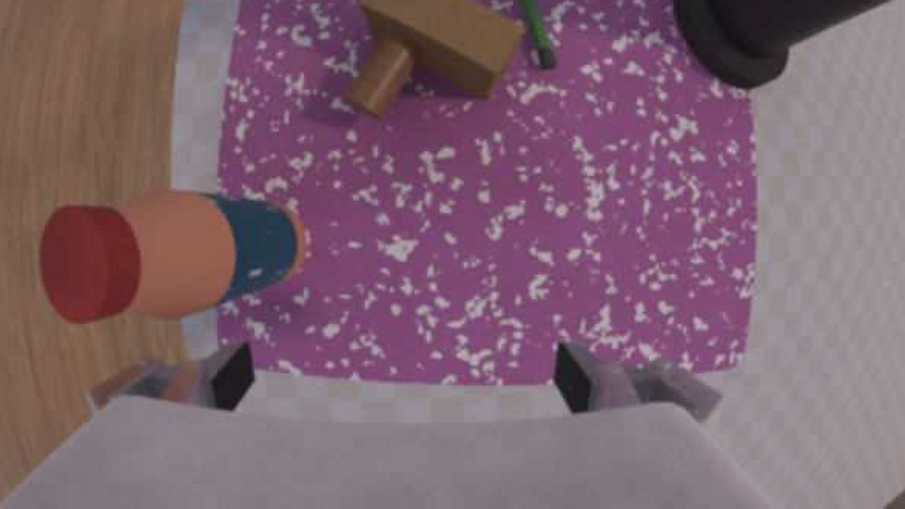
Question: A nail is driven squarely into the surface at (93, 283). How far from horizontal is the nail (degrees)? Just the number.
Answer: 90

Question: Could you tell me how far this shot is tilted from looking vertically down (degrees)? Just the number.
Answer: 4

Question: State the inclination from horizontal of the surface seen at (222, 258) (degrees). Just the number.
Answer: 90

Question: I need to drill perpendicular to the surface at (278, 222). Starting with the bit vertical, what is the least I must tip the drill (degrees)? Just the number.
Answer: 90

